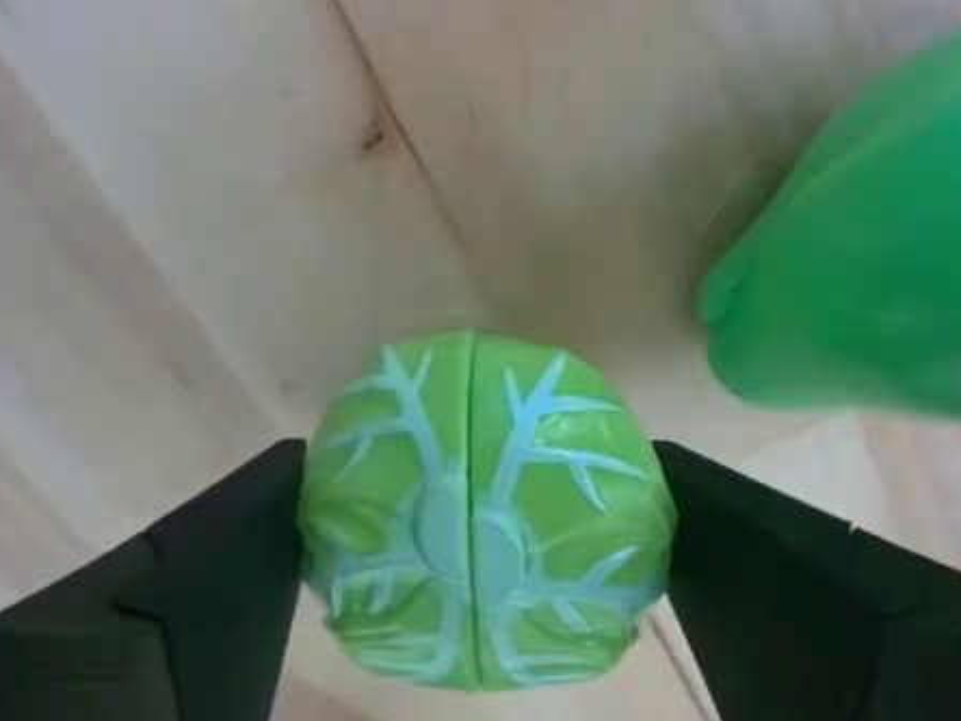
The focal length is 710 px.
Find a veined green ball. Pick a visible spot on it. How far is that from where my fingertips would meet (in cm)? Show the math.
Where the fingertips would meet: pixel (497, 471), depth ≈ 10.9 cm
Veined green ball: pixel (490, 507), depth ≈ 7.9 cm
Ahead = object depth - fingertip depth = 7.9 - 10.9 = -3.0 cm
Right of the fingertips ≈ -0.4 cm
Down from the fingertips ≈ -0.1 cm
Straight-line distance = √(ahead² + right² + down²) = √((-3.0)² + (-0.4)² + (-0.1)²) = 3.0 cm
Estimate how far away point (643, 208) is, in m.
0.11
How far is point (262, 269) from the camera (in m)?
0.11
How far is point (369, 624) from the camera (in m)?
0.08
